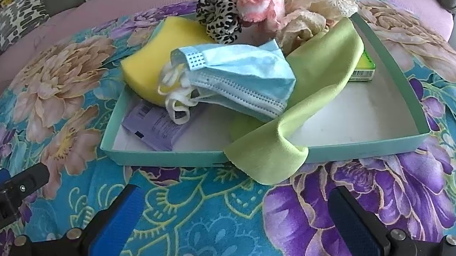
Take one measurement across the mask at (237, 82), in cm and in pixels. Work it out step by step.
Actual size: about 10.9 cm
Edge pixels: (158, 87), (295, 79)
Size in pixels = sqrt((295 - 158)^2 + (87 - 79)^2) = 137 px
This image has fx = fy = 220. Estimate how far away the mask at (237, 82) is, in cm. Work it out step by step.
Depth = focal length * actual size / size in pixels = 220 * 10.9 / 137 = 17.5 cm
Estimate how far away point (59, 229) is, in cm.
15.1
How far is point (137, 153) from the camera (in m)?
0.171
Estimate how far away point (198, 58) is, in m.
0.138
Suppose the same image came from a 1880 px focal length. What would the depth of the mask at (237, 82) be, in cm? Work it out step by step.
Depth = focal length * actual size / size in pixels = 1880 * 10.9 / 137 = 149.6 cm
